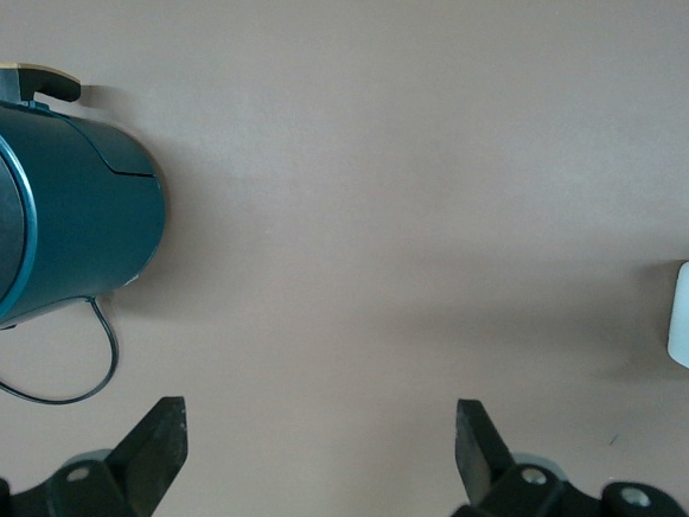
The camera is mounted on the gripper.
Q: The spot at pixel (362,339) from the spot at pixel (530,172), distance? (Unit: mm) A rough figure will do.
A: 318
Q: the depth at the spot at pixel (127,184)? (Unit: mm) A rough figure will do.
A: 522
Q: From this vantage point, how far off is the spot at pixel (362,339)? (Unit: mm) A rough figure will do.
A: 638
